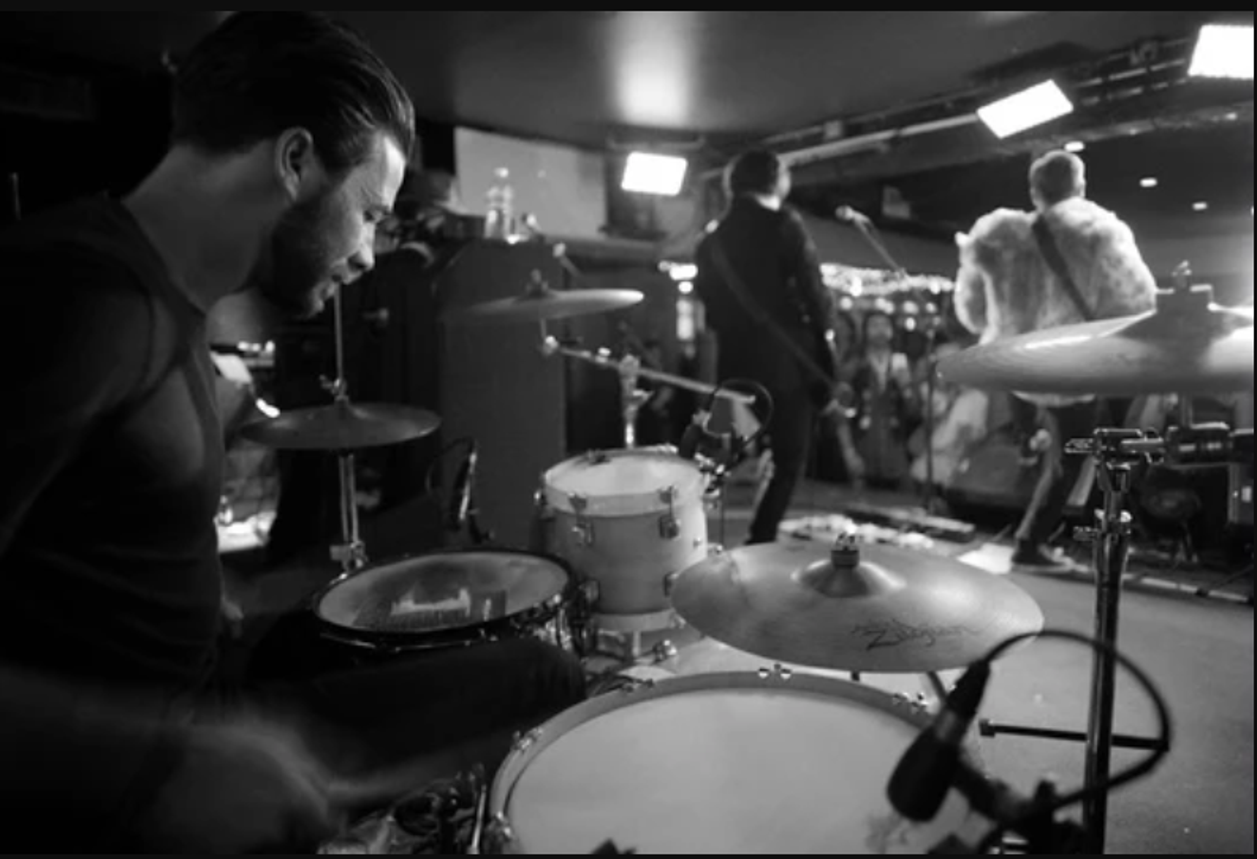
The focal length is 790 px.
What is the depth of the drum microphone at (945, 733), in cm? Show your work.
Edge pixels: (989, 666), (894, 810)
True size across the line of sight: about 18.4 cm
Size in the image = sqrt((989 - 894)^2 + (810 - 666)^2) = 173 px
Depth = focal length * true size / size in the image = 790 * 18.4 / 173 = 84.0 cm
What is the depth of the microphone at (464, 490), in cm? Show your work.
Edge pixels: (464, 438), (460, 530)
True size across the line of sight: about 30.9 cm
Size in the image = sqrt((464 - 460)^2 + (530 - 438)^2) = 92 px
Depth = focal length * true size / size in the image = 790 * 30.9 / 92 = 265.3 cm
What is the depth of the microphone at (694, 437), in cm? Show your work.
Edge pixels: (704, 410), (684, 458)
True size across the line of sight: about 20.6 cm
Size in the image = sqrt((704 - 684)^2 + (458 - 410)^2) = 52 px
Depth = focal length * true size / size in the image = 790 * 20.6 / 52 = 313.0 cm
